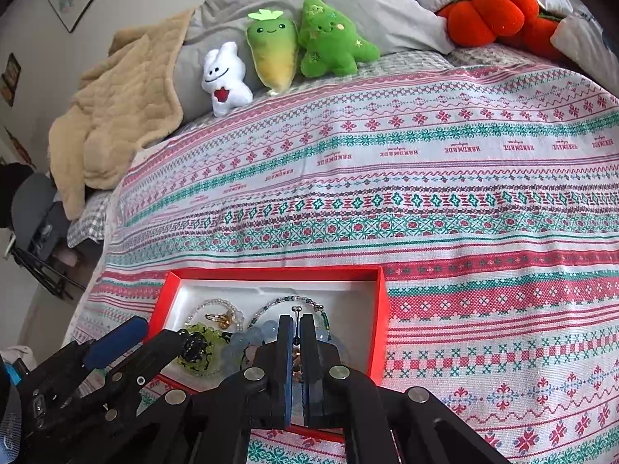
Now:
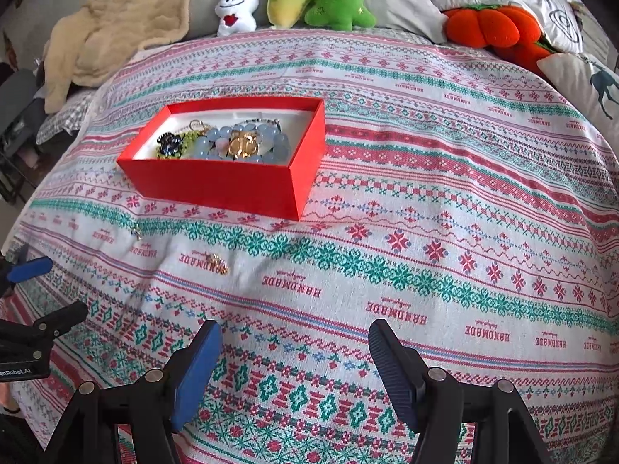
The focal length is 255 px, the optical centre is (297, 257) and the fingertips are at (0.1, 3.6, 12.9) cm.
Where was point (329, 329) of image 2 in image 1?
out of view
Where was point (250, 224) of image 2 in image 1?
[316, 449]
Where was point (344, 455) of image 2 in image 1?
out of view
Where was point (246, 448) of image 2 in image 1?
out of view
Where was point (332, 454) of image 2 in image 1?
out of view
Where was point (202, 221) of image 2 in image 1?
[260, 442]
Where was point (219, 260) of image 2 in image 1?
out of view
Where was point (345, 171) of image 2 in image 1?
[422, 343]
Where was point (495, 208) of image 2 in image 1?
[592, 332]
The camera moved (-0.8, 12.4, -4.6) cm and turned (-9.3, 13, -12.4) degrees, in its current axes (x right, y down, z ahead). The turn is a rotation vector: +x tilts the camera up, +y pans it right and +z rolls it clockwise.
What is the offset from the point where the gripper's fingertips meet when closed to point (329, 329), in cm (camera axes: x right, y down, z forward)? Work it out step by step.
Same point in image 1: out of view, so can't triangulate
Depth: about 15.4 cm
Right of the camera = (x - centre x) * depth / focal length = (329 - 297) * 15.4 / 255 = 1.9 cm
Down from the camera = (y - centre y) * depth / focal length = (329 - 257) * 15.4 / 255 = 4.3 cm
Offset = (right, down, depth) - fingertips = (1.9, 4.3, 15.4) - (0.1, 3.6, 12.9) = (1.8, 0.7, 2.5) cm
Between the fingers? no
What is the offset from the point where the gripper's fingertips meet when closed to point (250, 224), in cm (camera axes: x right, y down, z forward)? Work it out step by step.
Same point in image 1: (316, 449)
Lens distortion: too large to triangulate
Depth: about 19.4 cm
Right of the camera: about -3.7 cm
Down from the camera: about -2.6 cm
Offset = (right, down, depth) - fingertips = (-3.7, -2.6, 19.4) - (0.1, 3.6, 12.9) = (-3.8, -6.2, 6.5) cm
Between the fingers? no
